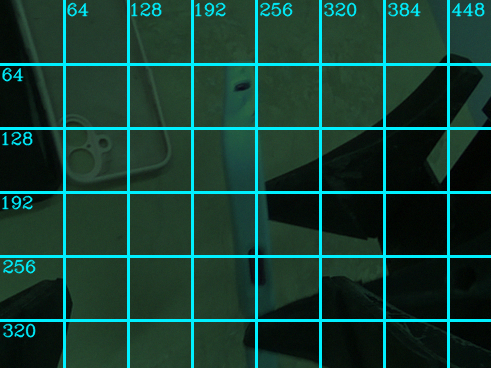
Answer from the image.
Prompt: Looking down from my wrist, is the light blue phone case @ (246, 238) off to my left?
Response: no

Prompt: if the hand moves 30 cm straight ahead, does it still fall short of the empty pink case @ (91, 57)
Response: no

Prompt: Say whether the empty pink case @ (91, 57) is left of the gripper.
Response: yes

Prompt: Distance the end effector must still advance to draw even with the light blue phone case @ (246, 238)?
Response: 1.5 cm

